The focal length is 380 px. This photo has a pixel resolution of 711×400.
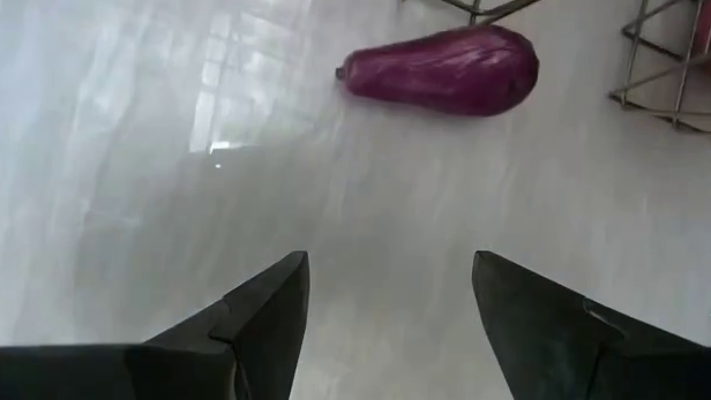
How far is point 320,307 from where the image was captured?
0.11 meters

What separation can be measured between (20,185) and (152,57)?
1.91 inches

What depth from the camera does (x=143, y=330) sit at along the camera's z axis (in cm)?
10.5

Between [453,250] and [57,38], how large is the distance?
129 mm

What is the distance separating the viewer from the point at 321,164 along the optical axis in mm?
112

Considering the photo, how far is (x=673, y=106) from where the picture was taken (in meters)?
0.15

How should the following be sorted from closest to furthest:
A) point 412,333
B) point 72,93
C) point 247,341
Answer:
1. point 247,341
2. point 72,93
3. point 412,333

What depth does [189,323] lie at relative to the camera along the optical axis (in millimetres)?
65

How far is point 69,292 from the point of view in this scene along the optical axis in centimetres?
10.1

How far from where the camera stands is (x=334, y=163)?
0.372 ft

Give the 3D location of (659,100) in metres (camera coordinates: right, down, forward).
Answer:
(0.124, -0.041, 0.151)

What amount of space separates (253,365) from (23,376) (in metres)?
0.04

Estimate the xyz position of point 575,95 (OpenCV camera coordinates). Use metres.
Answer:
(0.082, -0.039, 0.139)

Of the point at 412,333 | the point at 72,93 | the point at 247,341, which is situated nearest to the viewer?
the point at 247,341

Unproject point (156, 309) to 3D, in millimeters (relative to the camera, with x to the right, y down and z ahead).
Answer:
(-56, 31, 104)

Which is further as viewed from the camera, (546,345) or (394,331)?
(394,331)

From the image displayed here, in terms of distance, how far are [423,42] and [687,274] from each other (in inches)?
6.12

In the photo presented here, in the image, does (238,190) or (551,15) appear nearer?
(238,190)

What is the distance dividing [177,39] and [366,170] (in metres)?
0.07

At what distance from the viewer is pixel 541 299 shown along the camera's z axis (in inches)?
2.90

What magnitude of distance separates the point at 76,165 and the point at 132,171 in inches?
0.54

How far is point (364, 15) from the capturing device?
12.0 cm

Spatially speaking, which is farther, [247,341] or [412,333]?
[412,333]
